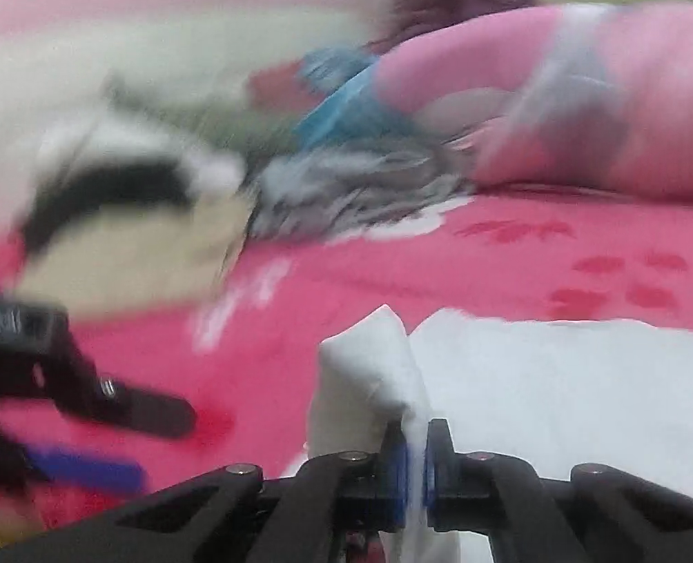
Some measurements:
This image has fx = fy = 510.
(1) what is distance between the grey fringed cloth at pixel (348, 188) and the white garment at pixel (664, 401)
Measure in centimeters.
Solution: 48.7cm
(2) Can you estimate how far the point at (192, 86) is from the pink flowered bedspread at pixel (561, 264) (centimeters)?
Solution: 99.0cm
(3) Let me know the depth of the point at (202, 250). Measure in centimeters.
Solution: 54.2cm
(4) From this vantage point, how far off is the point at (33, 481) (centimeters)?
Solution: 18.6cm
(5) quick q: the point at (333, 221) under 29cm from the cam?
Solution: no
(6) Camera distance of the point at (192, 86) (centimeters)?
Solution: 113.1cm
(7) Quick sanity check: the white garment at pixel (664, 401) more than 55cm out from the camera?
Solution: no
